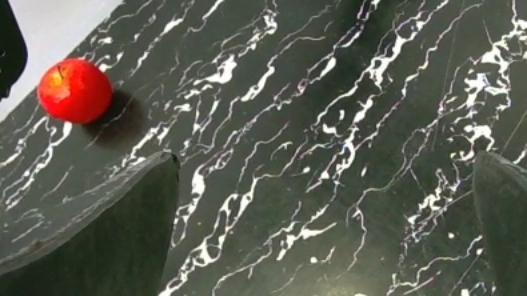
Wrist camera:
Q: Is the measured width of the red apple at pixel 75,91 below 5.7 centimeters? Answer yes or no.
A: No.
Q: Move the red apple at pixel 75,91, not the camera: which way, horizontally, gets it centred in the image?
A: right
